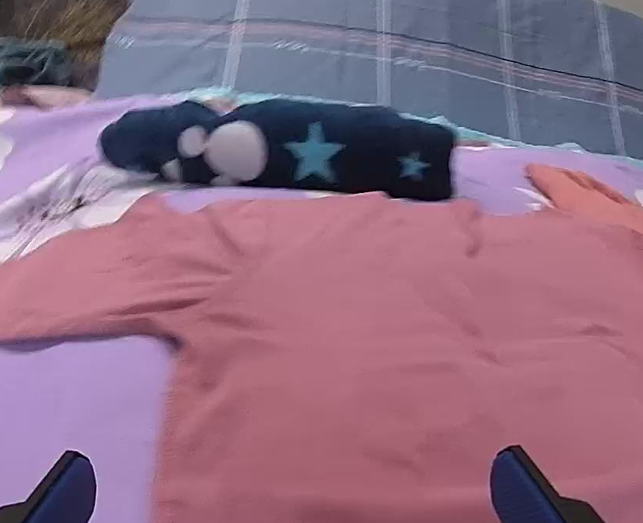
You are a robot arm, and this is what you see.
What's the distance from my viewpoint to point 204,455?
188 millimeters
What's the length of the vector from point 336,24 to point 484,502?
979 millimeters
How far off is point 637,479 from whoever took this picture?
187 millimeters
please estimate depth for point 333,312
281 millimeters
How far does point 114,395 lie from the point of view of this shot?
216 millimeters
camera to point 559,146 distance pls
962 millimeters
Which is farther away in this picture, point 484,502 or point 336,24?
Point 336,24
Distance of point 559,146 relative to point 114,395?
1039 millimeters
